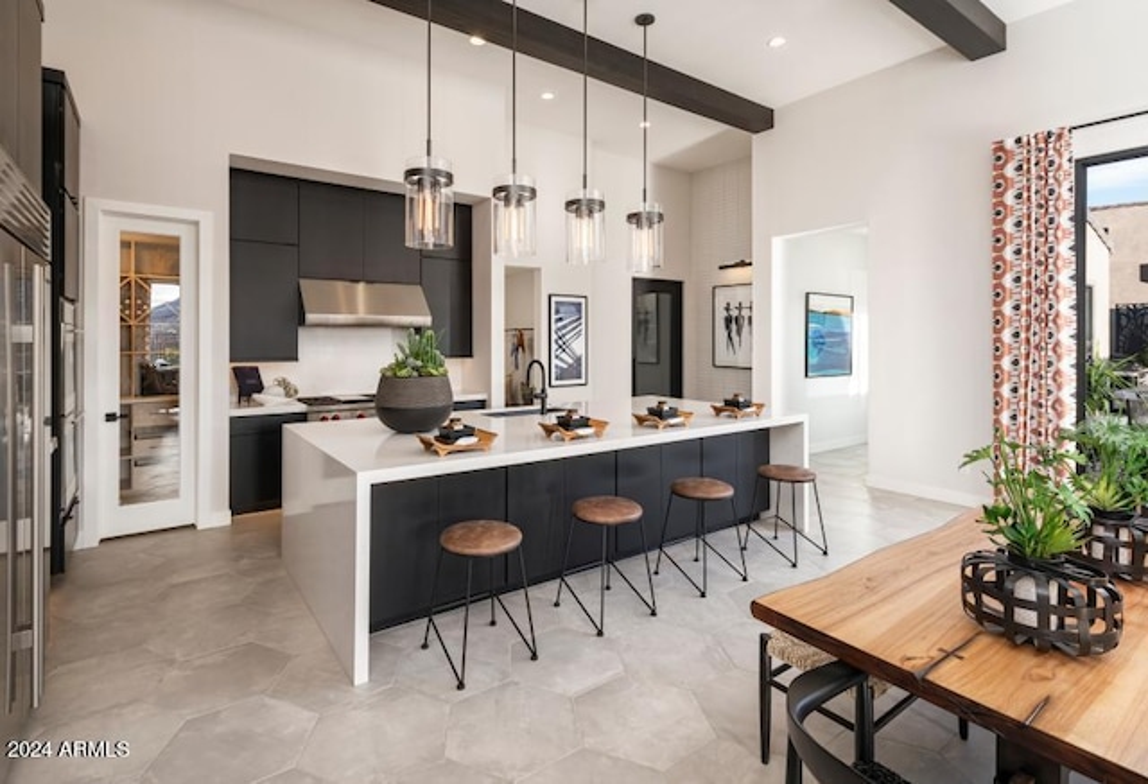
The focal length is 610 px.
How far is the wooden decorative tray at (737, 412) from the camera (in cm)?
410.2
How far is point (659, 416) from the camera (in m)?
3.73
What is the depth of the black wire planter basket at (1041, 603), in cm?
122.5
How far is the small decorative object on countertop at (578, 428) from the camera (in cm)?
325.2
